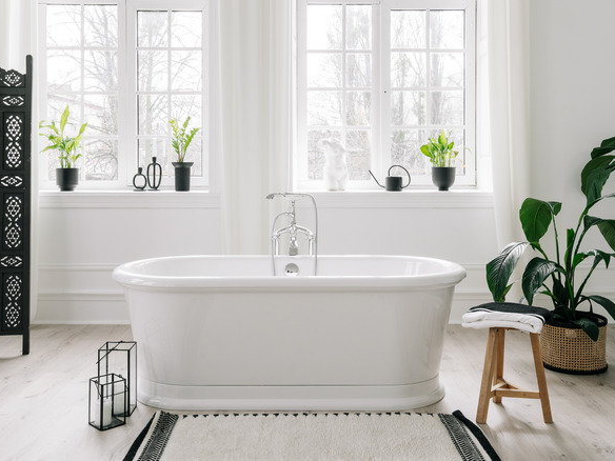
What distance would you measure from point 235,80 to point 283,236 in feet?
3.32

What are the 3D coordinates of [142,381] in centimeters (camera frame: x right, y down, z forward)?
(-71, 65, 251)

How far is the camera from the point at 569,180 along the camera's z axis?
3.75m

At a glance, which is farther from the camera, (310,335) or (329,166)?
(329,166)

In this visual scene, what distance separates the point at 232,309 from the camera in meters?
2.33

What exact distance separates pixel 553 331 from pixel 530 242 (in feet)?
1.48

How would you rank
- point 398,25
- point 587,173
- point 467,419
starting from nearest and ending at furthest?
1. point 467,419
2. point 587,173
3. point 398,25

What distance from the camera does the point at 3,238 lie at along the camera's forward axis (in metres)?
3.13

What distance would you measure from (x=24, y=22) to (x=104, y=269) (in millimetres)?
1607

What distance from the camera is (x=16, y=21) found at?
3.61m

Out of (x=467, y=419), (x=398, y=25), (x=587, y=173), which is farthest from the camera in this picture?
(x=398, y=25)

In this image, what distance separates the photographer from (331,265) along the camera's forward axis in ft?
10.1

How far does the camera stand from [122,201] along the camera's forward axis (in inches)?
149

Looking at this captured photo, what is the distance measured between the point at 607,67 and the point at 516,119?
0.74m

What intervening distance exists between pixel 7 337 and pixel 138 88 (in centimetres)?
181

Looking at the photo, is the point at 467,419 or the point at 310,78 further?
the point at 310,78

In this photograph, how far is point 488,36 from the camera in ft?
11.9

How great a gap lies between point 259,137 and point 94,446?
6.97 feet

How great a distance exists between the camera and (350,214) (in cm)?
379

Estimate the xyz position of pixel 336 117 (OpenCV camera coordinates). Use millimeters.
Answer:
(202, -788, 4060)

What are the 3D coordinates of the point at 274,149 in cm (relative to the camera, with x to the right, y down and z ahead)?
(-21, -50, 364)

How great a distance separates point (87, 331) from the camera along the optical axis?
3639 mm
